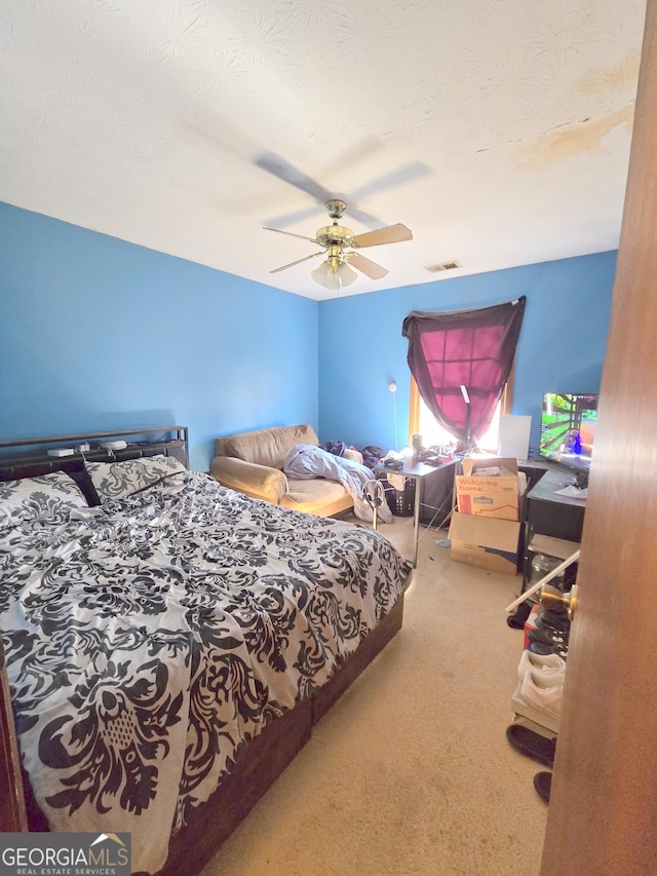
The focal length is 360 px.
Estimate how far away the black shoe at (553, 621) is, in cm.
180.7
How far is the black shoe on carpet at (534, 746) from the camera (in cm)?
140.6
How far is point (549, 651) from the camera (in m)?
1.667
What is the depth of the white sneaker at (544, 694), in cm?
145.3
